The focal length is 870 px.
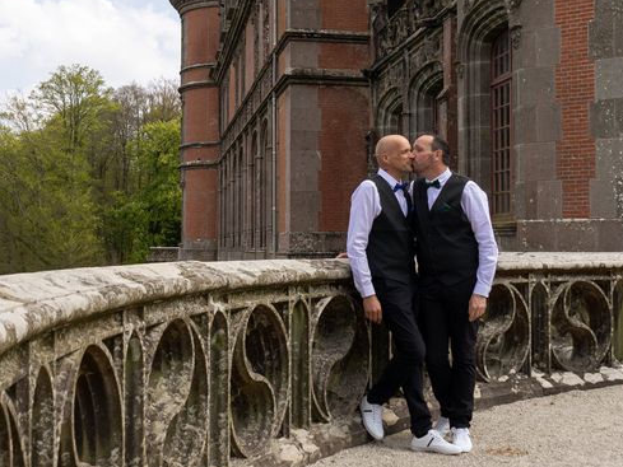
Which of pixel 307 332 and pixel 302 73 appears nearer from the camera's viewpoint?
pixel 307 332

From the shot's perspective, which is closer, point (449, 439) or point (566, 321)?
point (449, 439)

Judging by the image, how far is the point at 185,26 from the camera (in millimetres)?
51730

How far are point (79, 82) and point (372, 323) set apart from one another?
40269 mm

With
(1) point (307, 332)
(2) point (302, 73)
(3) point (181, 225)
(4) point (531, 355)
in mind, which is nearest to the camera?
(1) point (307, 332)

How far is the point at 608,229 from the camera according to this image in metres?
10.9

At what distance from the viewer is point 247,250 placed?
106ft

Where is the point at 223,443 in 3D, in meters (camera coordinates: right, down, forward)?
(-0.39, 0.93, 3.89)

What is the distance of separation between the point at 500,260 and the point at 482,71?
7815 millimetres

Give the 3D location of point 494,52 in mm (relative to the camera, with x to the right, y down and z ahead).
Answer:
(2834, -2795, 13467)

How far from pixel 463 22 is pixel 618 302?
24.7 ft

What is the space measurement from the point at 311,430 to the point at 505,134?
9.21 m

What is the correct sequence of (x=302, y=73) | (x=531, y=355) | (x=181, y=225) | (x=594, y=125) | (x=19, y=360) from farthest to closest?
(x=181, y=225) → (x=302, y=73) → (x=594, y=125) → (x=531, y=355) → (x=19, y=360)

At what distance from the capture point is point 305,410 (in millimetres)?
4763

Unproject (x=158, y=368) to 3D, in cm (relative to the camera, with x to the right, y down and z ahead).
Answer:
(-59, 53, 342)

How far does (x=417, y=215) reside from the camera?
510cm

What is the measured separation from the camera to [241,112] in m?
34.9

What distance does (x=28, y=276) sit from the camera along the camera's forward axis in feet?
8.26

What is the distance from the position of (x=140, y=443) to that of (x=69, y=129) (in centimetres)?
4219

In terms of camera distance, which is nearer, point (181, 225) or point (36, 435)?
point (36, 435)

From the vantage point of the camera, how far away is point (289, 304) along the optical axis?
4607 millimetres

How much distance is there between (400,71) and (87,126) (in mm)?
27946

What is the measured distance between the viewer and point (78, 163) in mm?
41962
